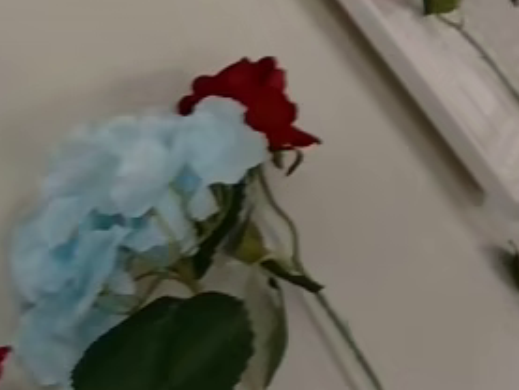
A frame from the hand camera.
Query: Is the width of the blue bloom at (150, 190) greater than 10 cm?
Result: No.
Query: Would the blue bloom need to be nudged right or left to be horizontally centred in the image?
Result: Right.
